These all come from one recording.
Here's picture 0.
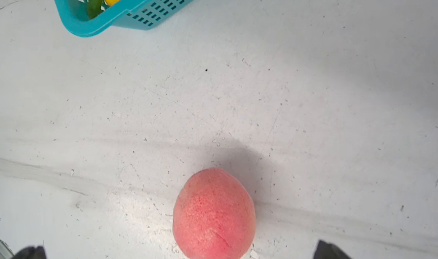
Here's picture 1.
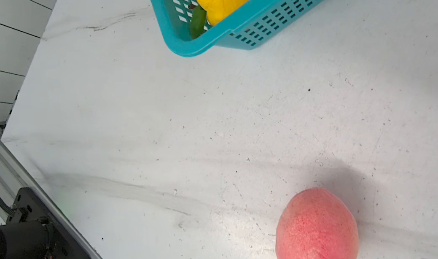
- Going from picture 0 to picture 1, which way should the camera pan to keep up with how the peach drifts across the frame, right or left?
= right
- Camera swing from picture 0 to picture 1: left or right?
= left
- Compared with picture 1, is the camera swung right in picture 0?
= yes
